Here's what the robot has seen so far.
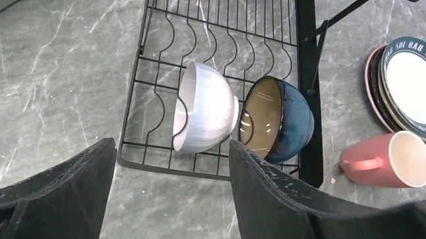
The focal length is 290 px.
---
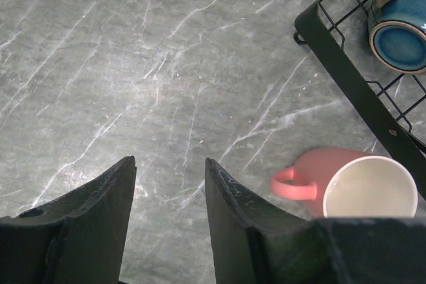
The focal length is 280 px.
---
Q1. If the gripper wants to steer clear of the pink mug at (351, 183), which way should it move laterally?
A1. Left

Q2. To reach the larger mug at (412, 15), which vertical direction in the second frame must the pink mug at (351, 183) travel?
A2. Up

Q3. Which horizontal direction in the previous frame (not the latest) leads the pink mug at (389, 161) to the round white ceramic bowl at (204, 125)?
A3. Left

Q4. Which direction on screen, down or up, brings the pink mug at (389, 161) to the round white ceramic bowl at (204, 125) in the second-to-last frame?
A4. Up

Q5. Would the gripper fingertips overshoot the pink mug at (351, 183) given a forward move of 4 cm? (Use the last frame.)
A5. Nope

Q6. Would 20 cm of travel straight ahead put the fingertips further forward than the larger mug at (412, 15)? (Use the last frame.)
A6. Yep

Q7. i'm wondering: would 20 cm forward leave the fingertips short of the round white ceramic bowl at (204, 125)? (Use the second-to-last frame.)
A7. Nope

